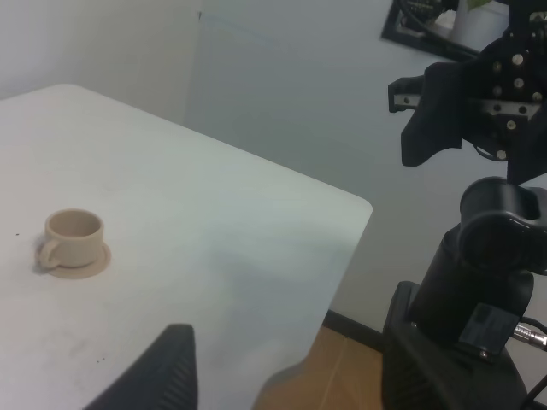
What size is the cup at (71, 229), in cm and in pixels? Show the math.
Physical size ≈ 5.6 cm
Edges: (71, 209), (71, 267)
Apparent size = 267 − 209 = 58 px
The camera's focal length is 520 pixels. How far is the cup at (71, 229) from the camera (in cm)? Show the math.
Distance from the camera = focal length × physical size ÷ apparent size = 520 × 5.6 ÷ 58 = 50.2 cm
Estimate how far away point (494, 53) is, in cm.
34.2
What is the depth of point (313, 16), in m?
1.070
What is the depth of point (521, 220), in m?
0.376
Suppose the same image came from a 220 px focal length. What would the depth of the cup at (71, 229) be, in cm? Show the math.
Distance from the camera = focal length × physical size ÷ apparent size = 220 × 5.6 ÷ 58 = 21.2 cm
